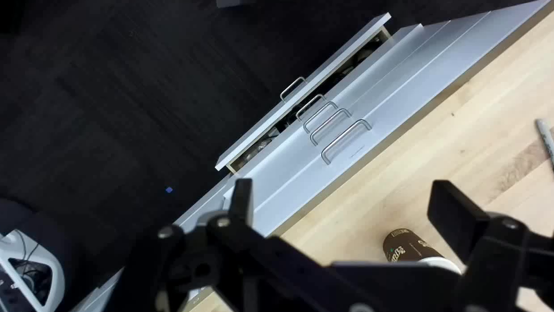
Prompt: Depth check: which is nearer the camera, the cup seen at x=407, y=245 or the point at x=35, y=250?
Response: the cup seen at x=407, y=245

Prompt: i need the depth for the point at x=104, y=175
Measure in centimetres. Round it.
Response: 140 cm

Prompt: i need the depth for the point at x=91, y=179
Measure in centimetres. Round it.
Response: 140 cm

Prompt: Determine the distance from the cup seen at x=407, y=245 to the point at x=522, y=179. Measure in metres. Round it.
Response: 0.23 m

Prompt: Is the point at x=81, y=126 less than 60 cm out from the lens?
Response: nope

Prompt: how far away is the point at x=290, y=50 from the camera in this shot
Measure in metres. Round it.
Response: 1.30 m

